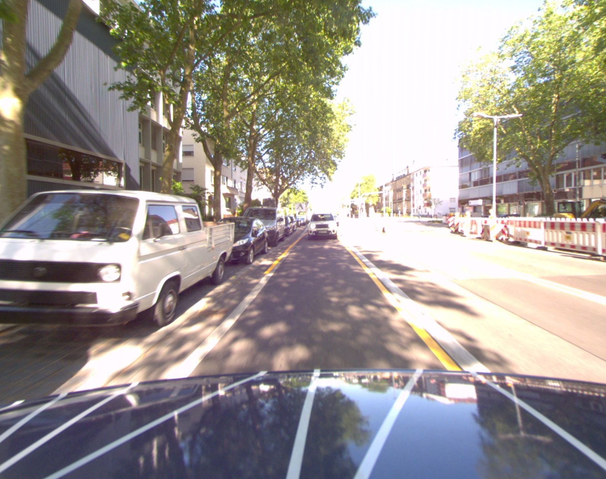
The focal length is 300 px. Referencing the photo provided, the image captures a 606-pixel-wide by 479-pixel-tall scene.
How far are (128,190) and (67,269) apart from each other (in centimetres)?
1880

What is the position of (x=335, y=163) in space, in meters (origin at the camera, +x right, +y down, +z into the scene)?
(4.03, -9.41, 36.42)

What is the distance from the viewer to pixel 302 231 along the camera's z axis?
29011mm

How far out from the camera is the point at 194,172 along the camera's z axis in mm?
38356

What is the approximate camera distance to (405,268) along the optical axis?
8.68 metres

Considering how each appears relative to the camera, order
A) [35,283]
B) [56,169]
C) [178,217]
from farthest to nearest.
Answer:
[56,169] > [178,217] > [35,283]

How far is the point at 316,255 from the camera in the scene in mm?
12088

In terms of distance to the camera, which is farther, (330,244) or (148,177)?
(148,177)

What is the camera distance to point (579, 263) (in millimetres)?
8222

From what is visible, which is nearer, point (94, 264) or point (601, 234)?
point (94, 264)

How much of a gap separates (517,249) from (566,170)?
112 feet

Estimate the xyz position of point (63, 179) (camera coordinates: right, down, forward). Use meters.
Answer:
(-11.42, -2.93, 14.87)

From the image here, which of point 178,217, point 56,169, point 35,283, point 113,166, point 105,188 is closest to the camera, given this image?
point 35,283

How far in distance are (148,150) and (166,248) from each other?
2354 centimetres

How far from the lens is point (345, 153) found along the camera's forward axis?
3355cm

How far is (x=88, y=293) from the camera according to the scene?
3.37 m

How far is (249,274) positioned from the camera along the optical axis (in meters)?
8.88

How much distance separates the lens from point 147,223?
207 inches

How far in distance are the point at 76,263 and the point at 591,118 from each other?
31527mm

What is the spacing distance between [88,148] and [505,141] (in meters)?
36.1

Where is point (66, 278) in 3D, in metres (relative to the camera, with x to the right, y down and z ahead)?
(-2.46, 0.39, 3.31)

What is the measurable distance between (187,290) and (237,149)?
34.9 metres

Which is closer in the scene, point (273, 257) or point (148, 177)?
point (273, 257)
